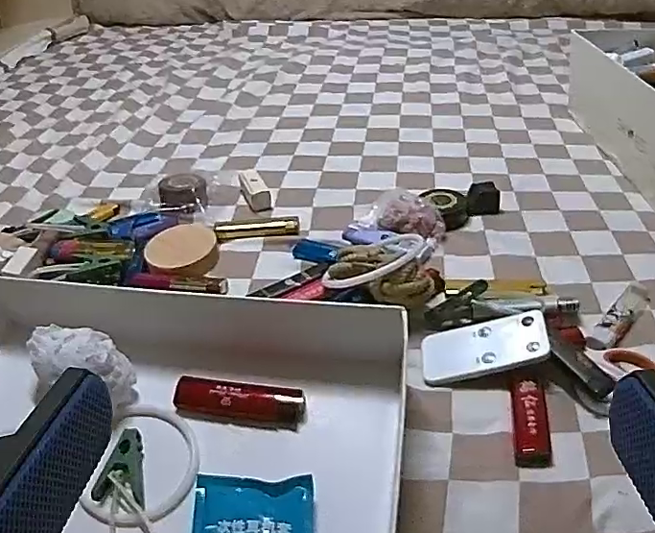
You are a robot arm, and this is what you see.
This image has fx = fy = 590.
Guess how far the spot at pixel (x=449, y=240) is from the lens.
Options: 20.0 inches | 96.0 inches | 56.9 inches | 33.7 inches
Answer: 20.0 inches
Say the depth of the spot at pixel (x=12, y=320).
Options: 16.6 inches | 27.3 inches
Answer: 16.6 inches
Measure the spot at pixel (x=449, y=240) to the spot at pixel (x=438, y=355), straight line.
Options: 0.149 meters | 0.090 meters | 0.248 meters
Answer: 0.149 meters
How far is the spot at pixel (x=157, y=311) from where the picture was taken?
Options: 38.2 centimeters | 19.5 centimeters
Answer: 38.2 centimeters
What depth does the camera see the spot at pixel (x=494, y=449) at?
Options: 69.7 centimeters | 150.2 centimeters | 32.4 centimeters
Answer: 32.4 centimeters
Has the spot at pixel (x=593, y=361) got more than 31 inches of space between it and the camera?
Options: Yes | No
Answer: No
